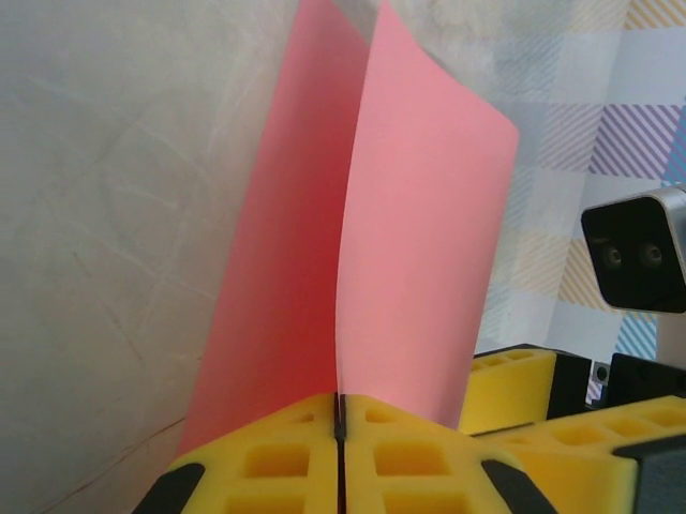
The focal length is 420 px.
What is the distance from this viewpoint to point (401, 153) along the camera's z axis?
0.12 metres

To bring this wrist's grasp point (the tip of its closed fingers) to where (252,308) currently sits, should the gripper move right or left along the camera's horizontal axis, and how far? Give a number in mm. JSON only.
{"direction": "left", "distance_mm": 19}

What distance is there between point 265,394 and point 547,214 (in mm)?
321

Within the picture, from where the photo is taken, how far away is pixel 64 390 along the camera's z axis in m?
0.06

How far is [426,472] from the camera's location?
0.07 meters

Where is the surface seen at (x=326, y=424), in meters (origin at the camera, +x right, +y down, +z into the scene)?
(-0.002, 0.029, 0.074)

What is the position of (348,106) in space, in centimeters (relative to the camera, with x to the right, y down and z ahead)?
(0.3, -3.6, 10.0)

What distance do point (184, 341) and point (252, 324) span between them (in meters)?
0.02

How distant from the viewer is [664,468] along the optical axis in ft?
0.30

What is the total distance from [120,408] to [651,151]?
600mm

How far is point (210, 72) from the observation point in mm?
69

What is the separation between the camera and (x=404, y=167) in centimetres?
12.1

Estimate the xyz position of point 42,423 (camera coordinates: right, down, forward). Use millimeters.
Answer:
(-43, 24, 60)

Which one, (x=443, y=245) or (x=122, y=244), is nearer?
(x=122, y=244)

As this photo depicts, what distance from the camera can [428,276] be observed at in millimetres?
138

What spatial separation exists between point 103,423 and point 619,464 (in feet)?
0.34

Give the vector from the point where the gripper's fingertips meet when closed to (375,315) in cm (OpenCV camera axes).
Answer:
(1.0, -1.9, 2.8)

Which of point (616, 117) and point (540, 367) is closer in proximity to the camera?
point (540, 367)

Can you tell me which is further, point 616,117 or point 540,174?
point 616,117

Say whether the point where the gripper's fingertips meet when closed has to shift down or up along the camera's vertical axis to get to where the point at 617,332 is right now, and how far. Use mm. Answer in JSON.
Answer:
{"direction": "down", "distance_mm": 58}

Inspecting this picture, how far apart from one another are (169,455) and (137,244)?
0.04 meters

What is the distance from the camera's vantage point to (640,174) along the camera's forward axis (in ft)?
1.62

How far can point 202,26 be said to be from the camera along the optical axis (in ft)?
0.22

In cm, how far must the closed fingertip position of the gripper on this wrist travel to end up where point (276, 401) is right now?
1.7

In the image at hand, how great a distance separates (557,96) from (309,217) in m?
0.26

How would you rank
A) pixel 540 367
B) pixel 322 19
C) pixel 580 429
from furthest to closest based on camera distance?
pixel 540 367
pixel 580 429
pixel 322 19

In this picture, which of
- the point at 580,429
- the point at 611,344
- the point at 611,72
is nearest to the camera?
the point at 580,429
